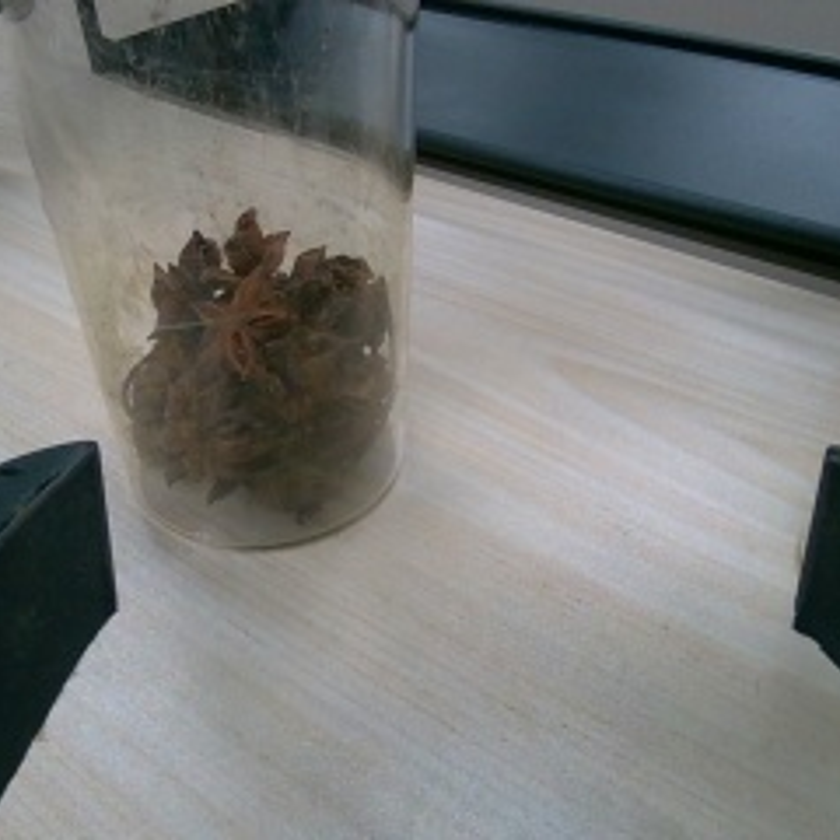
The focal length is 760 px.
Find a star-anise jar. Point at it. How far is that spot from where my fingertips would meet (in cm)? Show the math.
Where the fingertips would meet: pixel (440, 464), depth ~ 11.2 cm
Star-anise jar: pixel (218, 113), depth ~ 10.6 cm
Ahead = object depth - fingertip depth = 10.6 - 11.2 = -0.6 cm
Right of the fingertips ~ -3.1 cm
Down from the fingertips ~ -4.9 cm
Total distance = sqrt(ahead**2 + right**2 + down**2) = sqrt((-0.6)**2 + (-3.1)**2 + (-4.9)**2) = 5.8 cm
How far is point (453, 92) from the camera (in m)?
0.35
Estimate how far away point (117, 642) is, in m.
0.14
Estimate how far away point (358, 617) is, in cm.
14.8
